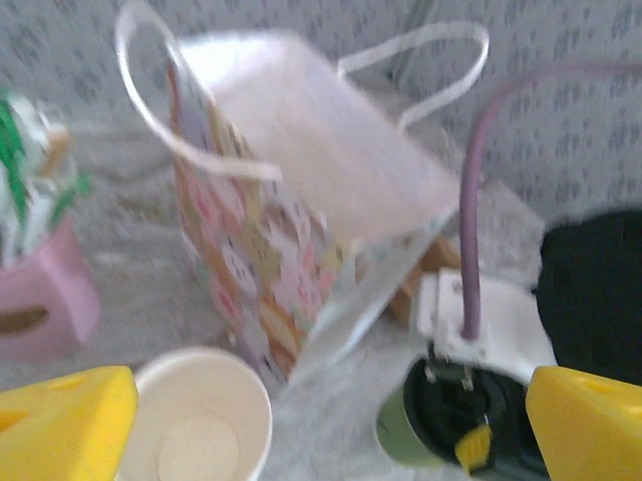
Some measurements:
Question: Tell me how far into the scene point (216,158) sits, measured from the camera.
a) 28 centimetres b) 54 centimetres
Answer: a

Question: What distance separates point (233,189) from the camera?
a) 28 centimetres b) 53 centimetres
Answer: a

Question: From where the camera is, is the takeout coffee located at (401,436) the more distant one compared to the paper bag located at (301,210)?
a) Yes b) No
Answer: a

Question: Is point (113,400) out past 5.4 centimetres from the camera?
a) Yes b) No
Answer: a

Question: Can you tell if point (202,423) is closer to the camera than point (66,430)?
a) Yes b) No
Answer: b

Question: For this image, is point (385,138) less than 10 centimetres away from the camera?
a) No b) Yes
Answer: a

